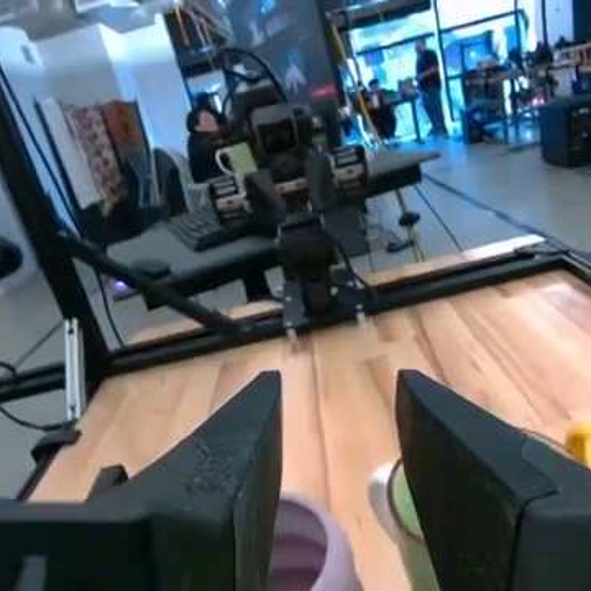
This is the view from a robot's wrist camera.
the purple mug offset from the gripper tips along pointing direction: 11.1 cm
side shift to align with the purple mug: left by 0.2 cm
